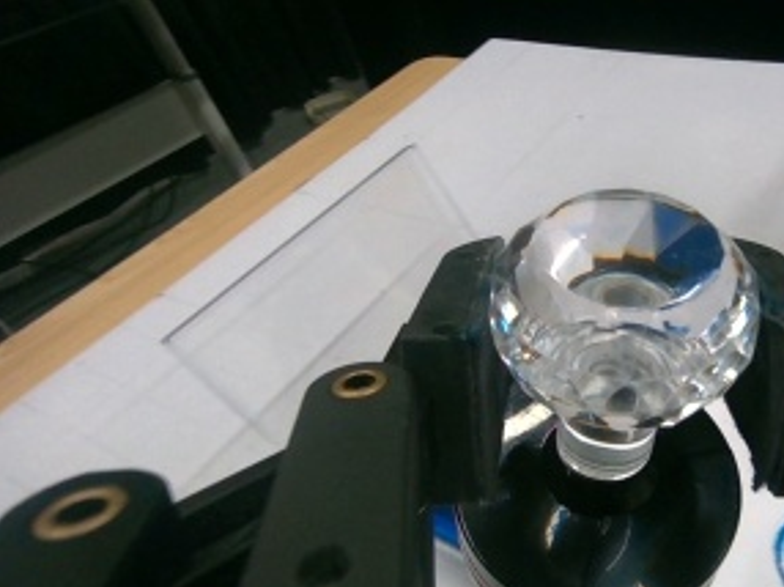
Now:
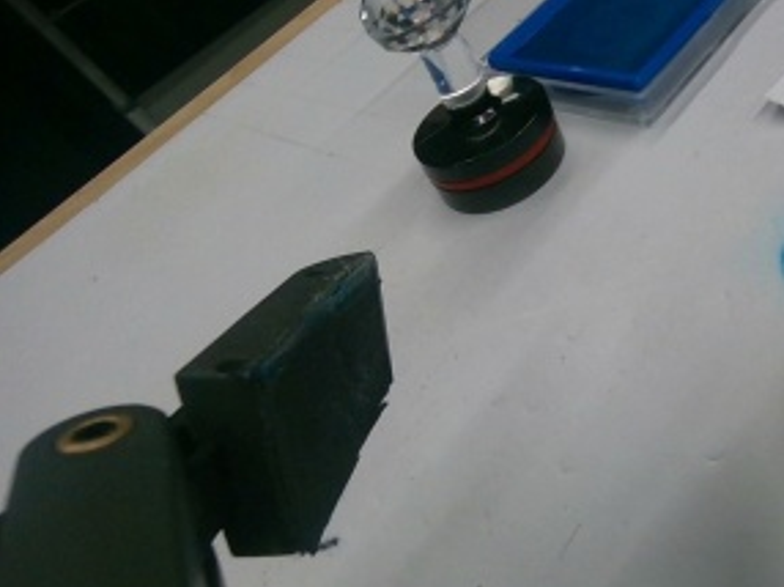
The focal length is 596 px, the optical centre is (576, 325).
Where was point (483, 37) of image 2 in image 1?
hidden
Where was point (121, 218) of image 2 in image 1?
out of view
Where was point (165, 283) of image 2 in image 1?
out of view
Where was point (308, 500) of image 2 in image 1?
on the gripper
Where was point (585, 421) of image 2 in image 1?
out of view
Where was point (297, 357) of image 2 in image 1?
on the gripper
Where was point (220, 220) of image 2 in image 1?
out of view
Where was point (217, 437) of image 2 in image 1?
on the gripper
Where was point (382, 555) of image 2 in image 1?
out of view
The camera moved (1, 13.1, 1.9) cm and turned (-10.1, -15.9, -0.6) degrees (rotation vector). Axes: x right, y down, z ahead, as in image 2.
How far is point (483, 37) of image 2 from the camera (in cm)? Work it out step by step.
Same point in image 1: hidden, so can't triangulate
Estimated depth: about 30.0 cm
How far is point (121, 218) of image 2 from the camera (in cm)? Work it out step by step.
Same point in image 1: out of view, so can't triangulate
Estimated depth: about 31.2 cm
